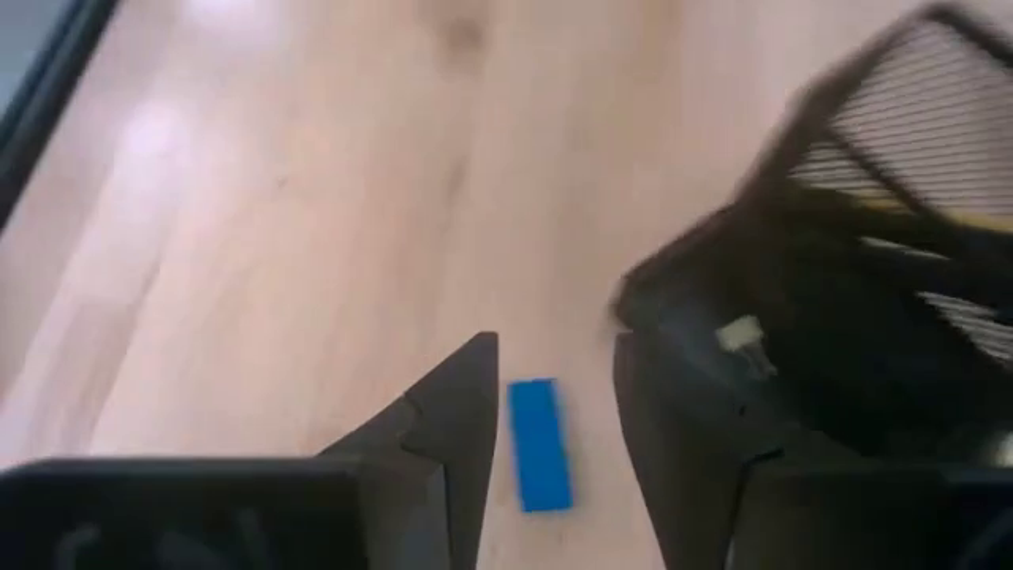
Measured across, the small blue block at pixel (540, 444) comes to two centimetres.
Taking its longest dimension, the small blue block at pixel (540, 444) measures about five centimetres.
The distance between the lens and the small blue block at pixel (540, 444) is twenty centimetres.
